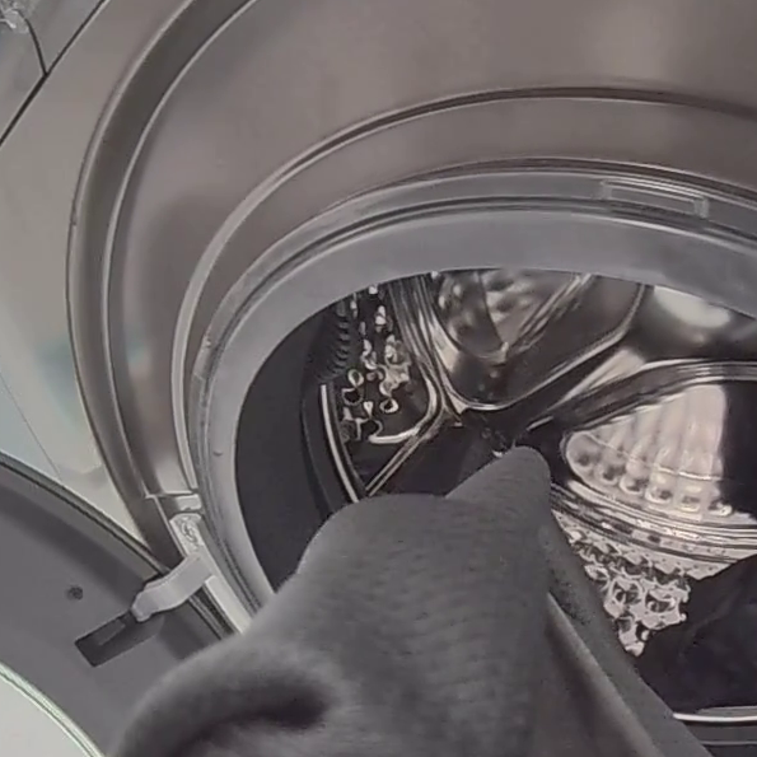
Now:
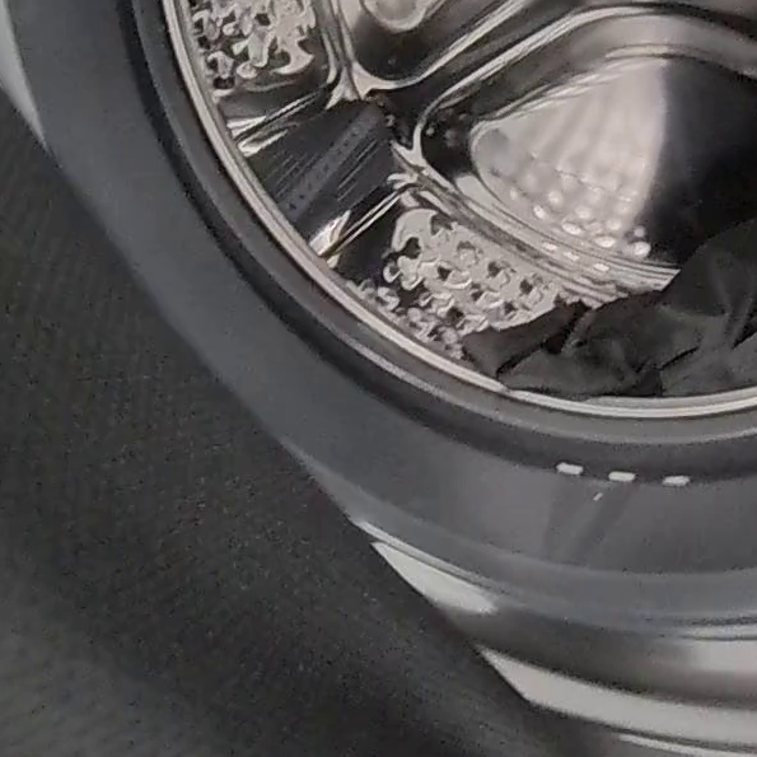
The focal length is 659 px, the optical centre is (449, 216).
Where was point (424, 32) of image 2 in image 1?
[512, 368]
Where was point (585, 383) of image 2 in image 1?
[708, 689]
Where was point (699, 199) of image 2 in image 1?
out of view
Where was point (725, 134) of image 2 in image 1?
out of view
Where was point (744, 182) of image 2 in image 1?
out of view
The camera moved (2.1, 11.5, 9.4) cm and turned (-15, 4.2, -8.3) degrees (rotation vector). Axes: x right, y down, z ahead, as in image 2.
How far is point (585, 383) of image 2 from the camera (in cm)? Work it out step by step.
Match in image 1: (708, 689)
Lens distortion: too large to triangulate
Depth by eye: about 26.2 cm
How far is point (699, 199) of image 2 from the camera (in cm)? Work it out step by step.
Match in image 1: out of view, so can't triangulate
Depth by eye: about 42.0 cm
